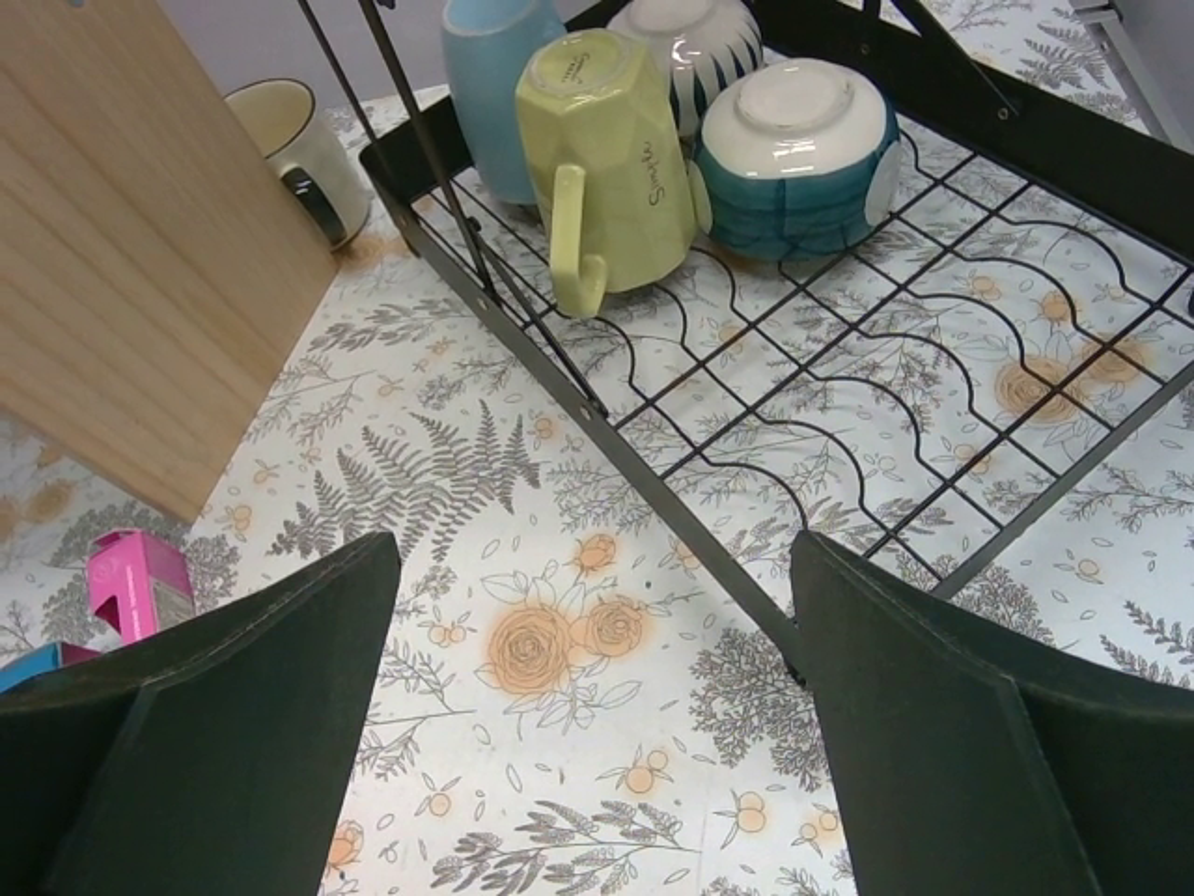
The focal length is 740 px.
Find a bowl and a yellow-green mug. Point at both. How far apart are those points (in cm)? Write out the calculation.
Bowl: pixel (793, 172), depth ~ 35.9 cm
Yellow-green mug: pixel (594, 112), depth ~ 32.7 cm
Difference in the image plane ~ 9.9 cm
Depth difference = 35.9 - 32.7 = 3.2 cm
Total distance = sqrt(difference in the image plane**2 + depth difference**2) = sqrt(9.9**2 + 3.2**2) = 10.4 cm
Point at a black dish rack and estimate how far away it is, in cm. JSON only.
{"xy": [1047, 163], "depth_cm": 38.1}
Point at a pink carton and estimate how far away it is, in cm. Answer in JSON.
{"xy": [138, 583], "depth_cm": 36.2}
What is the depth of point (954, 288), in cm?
39.1
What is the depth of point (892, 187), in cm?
38.2
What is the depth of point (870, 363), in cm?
38.2
